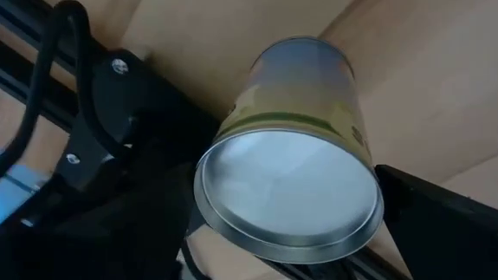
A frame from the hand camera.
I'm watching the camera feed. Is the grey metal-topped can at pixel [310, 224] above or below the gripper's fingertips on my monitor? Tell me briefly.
In the image, the grey metal-topped can at pixel [310, 224] is below the gripper's fingertips.
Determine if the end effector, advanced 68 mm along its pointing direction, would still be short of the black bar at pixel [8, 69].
yes
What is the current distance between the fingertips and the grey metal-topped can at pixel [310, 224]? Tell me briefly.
Measured from the fingertips, the grey metal-topped can at pixel [310, 224] is 0.023 m away.
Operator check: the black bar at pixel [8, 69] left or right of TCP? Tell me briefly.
Compared with the jaws, the black bar at pixel [8, 69] is off to the left.
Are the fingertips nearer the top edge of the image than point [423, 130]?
No.
